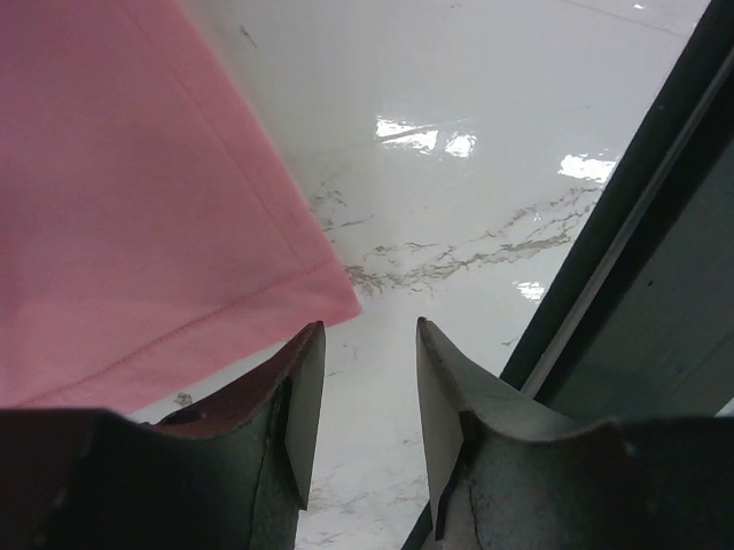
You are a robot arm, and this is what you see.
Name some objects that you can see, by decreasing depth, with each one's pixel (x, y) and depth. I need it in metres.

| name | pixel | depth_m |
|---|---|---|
| dark green metal frame | [637, 320] | 0.198 |
| pink cloth | [154, 238] | 0.139 |

